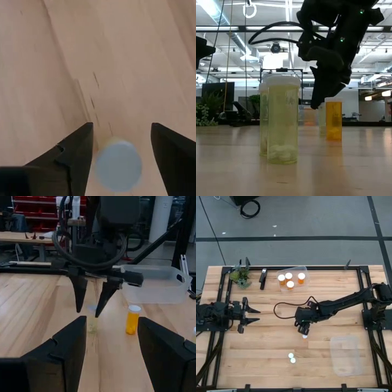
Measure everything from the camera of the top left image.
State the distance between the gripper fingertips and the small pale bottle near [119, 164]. Approximately 21 millimetres.
